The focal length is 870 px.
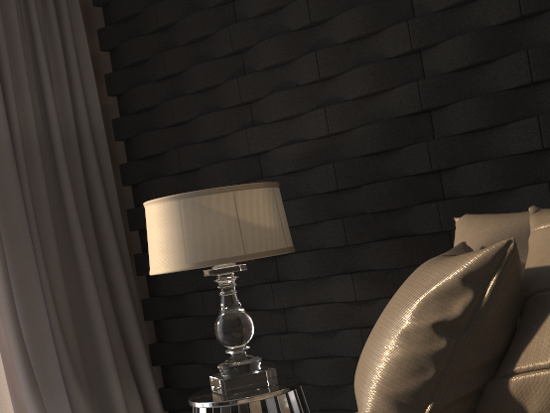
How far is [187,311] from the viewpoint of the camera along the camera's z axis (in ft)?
12.2

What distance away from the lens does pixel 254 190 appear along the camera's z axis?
2667mm

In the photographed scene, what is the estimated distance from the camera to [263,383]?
274cm

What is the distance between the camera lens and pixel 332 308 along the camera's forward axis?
3.15 m

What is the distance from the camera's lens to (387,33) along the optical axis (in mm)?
2901

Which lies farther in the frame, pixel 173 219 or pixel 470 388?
pixel 173 219

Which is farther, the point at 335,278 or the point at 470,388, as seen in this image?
the point at 335,278

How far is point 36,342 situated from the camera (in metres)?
3.47

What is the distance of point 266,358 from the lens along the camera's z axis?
3421 millimetres

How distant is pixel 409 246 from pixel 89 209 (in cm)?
155

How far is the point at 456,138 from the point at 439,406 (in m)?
1.36

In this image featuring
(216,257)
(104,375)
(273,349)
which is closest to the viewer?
(216,257)

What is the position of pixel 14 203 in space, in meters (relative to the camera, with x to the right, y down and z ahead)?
(-1.01, -0.01, 3.52)

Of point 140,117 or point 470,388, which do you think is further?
point 140,117

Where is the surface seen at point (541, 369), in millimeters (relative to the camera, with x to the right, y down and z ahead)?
(460, 283, 1469)

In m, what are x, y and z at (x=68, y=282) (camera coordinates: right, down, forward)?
(-0.85, 0.32, 3.74)

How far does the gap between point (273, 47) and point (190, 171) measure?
0.71m

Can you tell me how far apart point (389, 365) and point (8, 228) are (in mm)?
2274

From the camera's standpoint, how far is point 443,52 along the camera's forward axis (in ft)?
9.06

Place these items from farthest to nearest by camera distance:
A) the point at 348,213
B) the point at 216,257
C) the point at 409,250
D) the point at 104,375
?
the point at 104,375 → the point at 348,213 → the point at 409,250 → the point at 216,257

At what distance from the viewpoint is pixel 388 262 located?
2.95 m

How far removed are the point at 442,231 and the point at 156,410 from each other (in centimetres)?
161

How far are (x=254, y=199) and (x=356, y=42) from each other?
2.40ft
